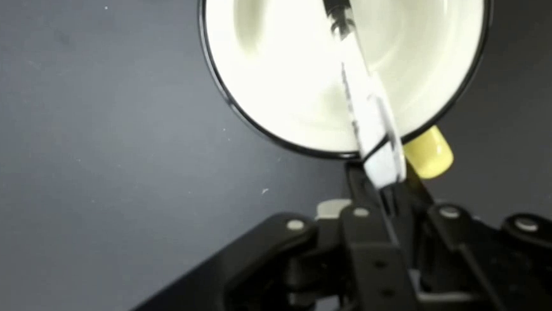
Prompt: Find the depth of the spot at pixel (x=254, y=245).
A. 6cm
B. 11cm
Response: B

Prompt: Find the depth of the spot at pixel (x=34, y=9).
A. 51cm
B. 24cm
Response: B

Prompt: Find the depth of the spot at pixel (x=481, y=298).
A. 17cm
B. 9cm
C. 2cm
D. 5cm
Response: B

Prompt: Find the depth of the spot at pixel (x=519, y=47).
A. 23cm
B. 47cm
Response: A

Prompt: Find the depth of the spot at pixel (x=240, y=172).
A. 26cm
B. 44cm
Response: A

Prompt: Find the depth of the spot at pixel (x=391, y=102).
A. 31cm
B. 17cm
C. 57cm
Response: B

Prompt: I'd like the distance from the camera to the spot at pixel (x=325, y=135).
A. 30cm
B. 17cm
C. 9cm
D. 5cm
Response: B

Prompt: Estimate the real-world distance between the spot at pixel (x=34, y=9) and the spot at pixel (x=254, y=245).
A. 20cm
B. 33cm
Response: A

